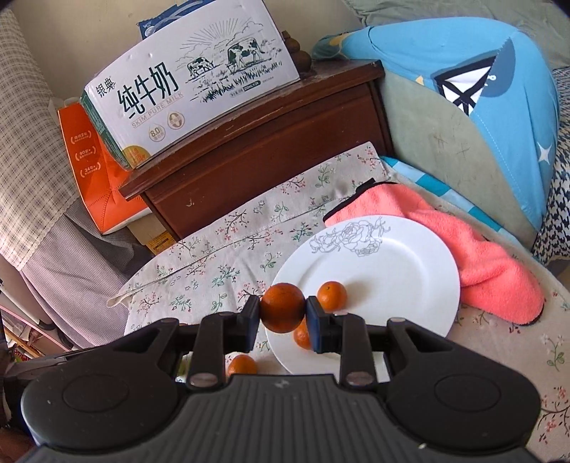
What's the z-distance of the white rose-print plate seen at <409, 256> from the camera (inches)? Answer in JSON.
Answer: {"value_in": 10.0}
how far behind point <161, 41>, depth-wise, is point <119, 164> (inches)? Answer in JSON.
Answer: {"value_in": 5.1}
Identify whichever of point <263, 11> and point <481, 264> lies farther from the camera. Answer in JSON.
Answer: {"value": "point <263, 11>"}
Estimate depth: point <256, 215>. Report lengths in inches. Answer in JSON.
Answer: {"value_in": 17.0}
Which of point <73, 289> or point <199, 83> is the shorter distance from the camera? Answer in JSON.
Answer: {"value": "point <199, 83>"}
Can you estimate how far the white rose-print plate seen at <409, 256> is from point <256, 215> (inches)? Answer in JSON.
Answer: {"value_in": 10.0}
